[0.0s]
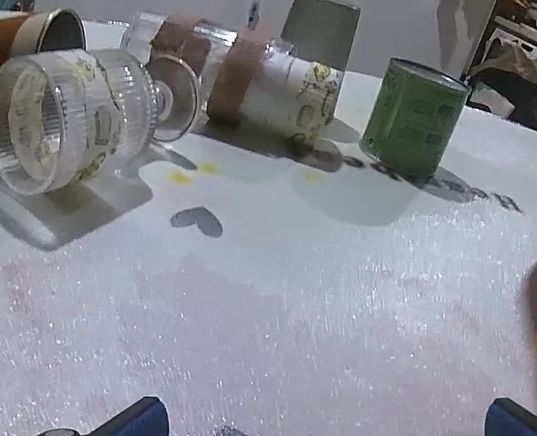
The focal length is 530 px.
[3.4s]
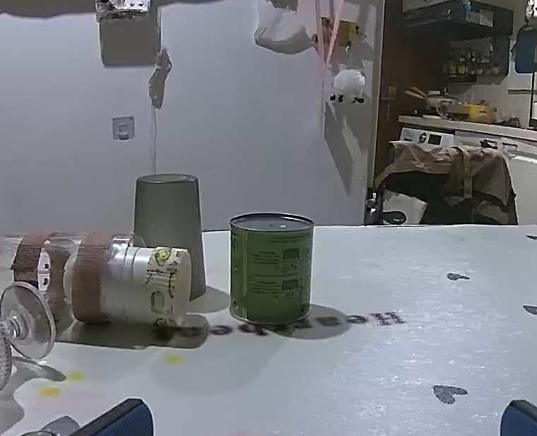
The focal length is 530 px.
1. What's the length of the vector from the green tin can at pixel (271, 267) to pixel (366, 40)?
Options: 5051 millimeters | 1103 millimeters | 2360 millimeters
1103 millimeters
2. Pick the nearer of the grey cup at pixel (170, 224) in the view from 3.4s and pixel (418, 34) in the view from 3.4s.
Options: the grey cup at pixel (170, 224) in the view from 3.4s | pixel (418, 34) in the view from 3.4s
the grey cup at pixel (170, 224) in the view from 3.4s
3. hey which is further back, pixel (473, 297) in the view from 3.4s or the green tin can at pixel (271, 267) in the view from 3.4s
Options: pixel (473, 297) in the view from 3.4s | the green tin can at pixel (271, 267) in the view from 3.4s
pixel (473, 297) in the view from 3.4s
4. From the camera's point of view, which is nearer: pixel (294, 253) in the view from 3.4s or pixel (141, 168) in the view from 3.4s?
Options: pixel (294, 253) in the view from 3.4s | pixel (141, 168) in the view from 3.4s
pixel (294, 253) in the view from 3.4s
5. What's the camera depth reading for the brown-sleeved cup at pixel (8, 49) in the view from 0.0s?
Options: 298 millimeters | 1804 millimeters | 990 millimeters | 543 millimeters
298 millimeters
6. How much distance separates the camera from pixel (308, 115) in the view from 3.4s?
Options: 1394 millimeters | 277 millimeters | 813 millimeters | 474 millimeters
1394 millimeters
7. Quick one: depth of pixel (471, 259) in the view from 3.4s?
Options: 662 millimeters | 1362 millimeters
662 millimeters
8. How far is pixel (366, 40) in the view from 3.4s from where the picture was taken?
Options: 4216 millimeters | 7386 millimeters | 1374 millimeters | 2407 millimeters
1374 millimeters
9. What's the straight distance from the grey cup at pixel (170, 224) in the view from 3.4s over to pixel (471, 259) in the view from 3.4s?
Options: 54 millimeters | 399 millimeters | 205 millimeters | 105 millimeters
399 millimeters
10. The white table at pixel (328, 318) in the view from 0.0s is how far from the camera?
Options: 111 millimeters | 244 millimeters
244 millimeters
